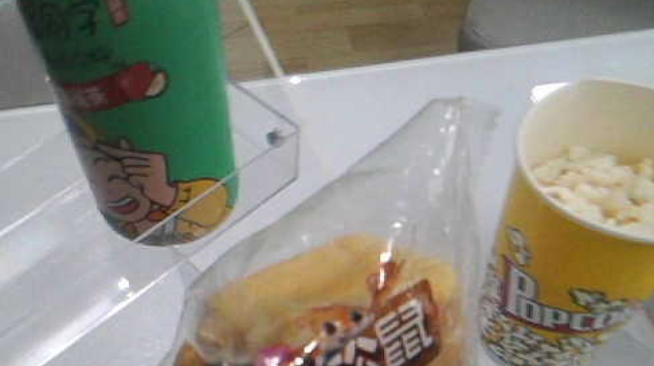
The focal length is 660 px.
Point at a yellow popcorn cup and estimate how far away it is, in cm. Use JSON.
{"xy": [567, 278], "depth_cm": 36.0}
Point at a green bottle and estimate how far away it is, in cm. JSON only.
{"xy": [129, 43], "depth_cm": 20.5}
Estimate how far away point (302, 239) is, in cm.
15.3
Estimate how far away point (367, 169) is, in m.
0.170
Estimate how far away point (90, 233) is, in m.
0.547
